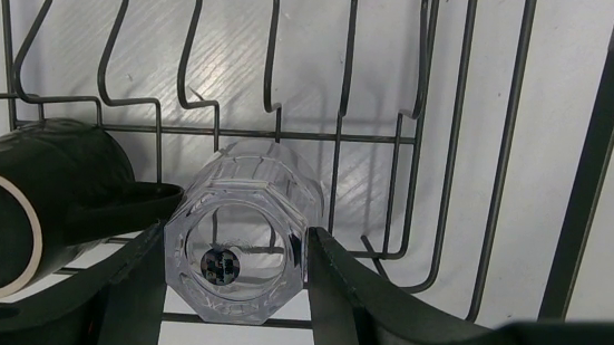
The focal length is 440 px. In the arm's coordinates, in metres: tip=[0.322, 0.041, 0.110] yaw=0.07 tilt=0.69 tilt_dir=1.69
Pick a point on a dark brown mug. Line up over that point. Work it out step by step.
Dark brown mug: pixel (1, 214)
Spot straight below the gripper: (238, 235)
Gap right in the image ~ -0.082 m
Gap up in the image ~ 0.006 m
Image right, in the arm's axes = (cos(yaw), sin(yaw)) = (cos(0.07), sin(0.07)) = (0.998, 0.070)
Image up, in the arm's axes = (-sin(yaw), cos(yaw)) = (-0.070, 0.998)
Move = gap right * image right + gap up * image up = -0.082 * (0.998, 0.070) + 0.006 * (-0.070, 0.998) = (-0.082, 0.000) m
Goal = tip + move = (0.322, 0.041) + (-0.082, 0.000) = (0.240, 0.041) m
Distance to move = sqrt((-0.082)**2 + 0.000**2) = 0.082 m
Lined up before moving (within 0.02 m)? 0.082 >= 0.02, so no
